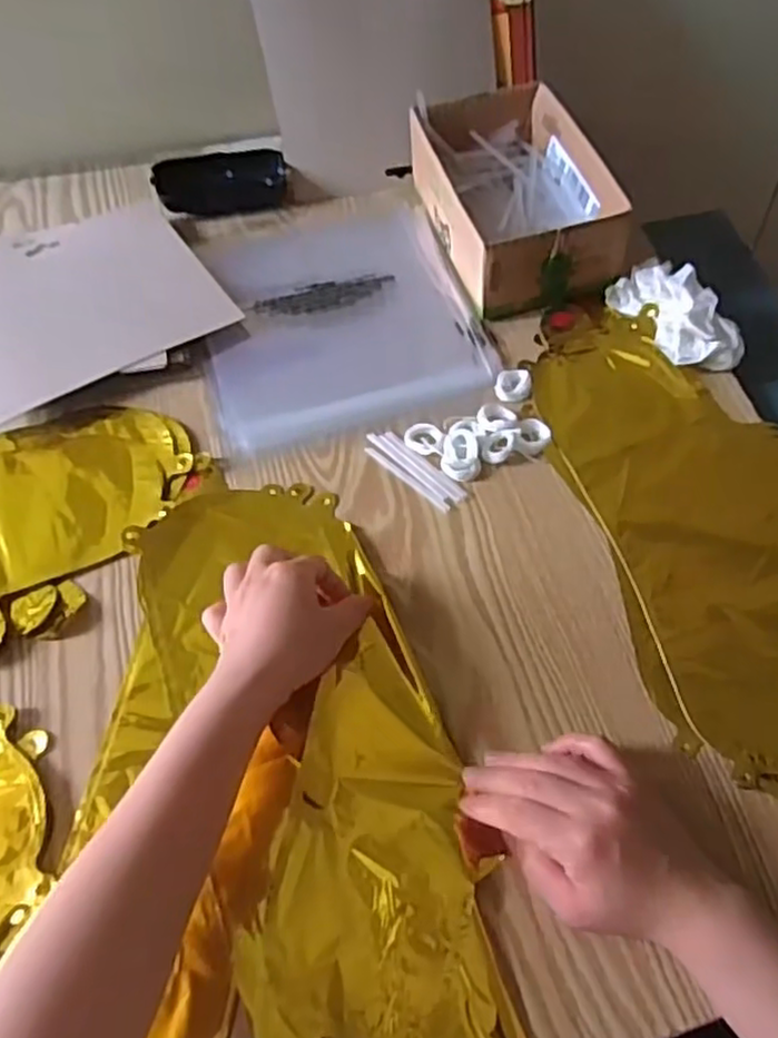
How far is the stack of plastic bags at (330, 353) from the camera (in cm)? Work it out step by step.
Edges: (216, 419), (495, 356)
Physical size ≈ 22.9 cm
Size in pixels = √((495 − 216)² + (419 − 356)²) = 286 px
Focal length ≈ 750 px
Distance = focal length × physical size / size in pixels = 750 × 22.9 / 286 = 60.1 cm
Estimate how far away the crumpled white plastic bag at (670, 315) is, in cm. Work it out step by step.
Edges: (631, 270), (739, 363)
Physical size ≈ 11.1 cm
Size in pixels = √((739 − 631)² + (363 − 270)²) = 143 px
Distance = focal length × physical size / size in pixels = 750 × 11.1 / 143 = 58.2 cm
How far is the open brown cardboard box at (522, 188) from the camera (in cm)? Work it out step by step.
Edges: (481, 94), (538, 309)
Physical size ≈ 18.3 cm
Size in pixels = √((538 − 481)² + (309 − 94)²) = 222 px
Distance = focal length × physical size / size in pixels = 750 × 18.3 / 222 = 61.8 cm
